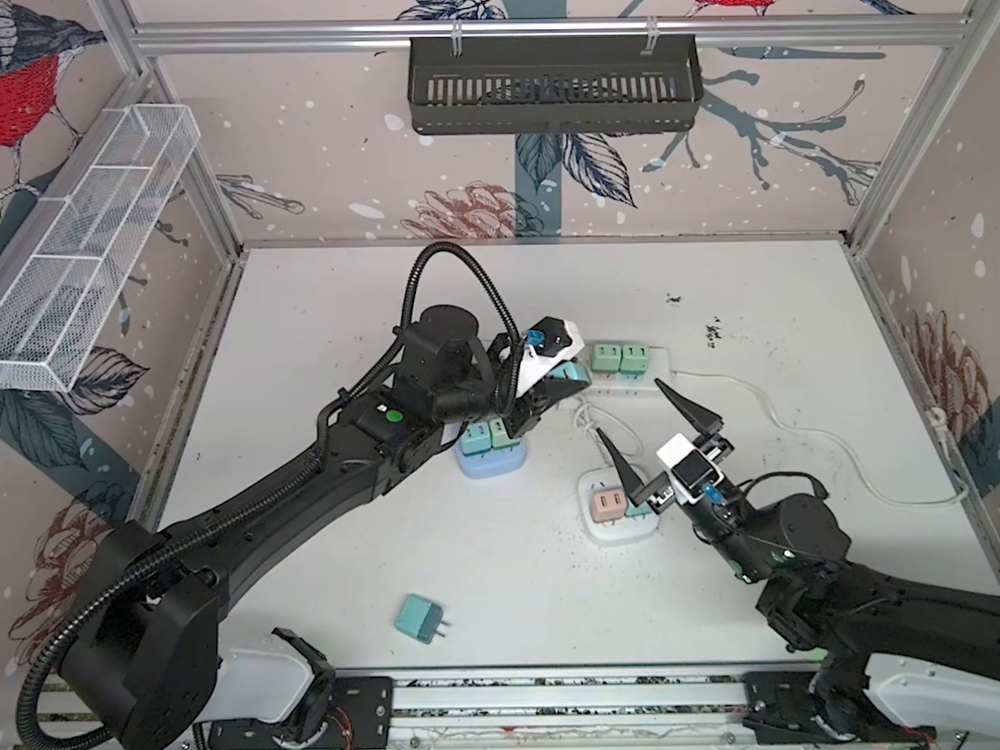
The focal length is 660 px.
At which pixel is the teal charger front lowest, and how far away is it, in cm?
(423, 620), 79.4 cm
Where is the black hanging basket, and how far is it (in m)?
(517, 84), 1.071 m
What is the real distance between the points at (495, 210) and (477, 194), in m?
0.048
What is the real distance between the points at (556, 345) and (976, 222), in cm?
70.4
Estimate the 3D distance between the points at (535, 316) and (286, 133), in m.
0.673
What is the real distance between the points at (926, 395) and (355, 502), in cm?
95.9
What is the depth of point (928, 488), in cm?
91.8
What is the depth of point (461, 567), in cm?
86.4
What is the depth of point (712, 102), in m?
1.068
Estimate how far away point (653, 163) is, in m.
1.163
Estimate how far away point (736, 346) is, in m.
1.081
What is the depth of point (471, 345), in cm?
62.3
